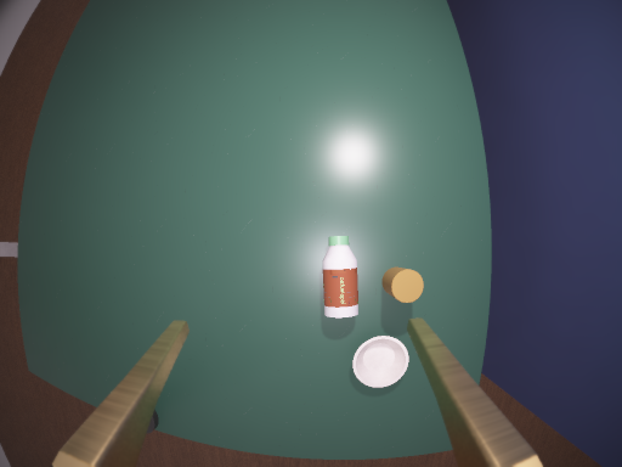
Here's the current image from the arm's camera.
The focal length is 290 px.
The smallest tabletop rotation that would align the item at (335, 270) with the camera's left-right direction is 88 degrees.
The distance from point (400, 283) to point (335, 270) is 4 inches.
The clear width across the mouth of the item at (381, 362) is 3 inches.
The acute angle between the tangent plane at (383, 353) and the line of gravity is 90 degrees.
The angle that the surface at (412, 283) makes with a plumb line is 90 degrees.
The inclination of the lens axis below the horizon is 84 degrees.
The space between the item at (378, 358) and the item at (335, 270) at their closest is 2 inches.
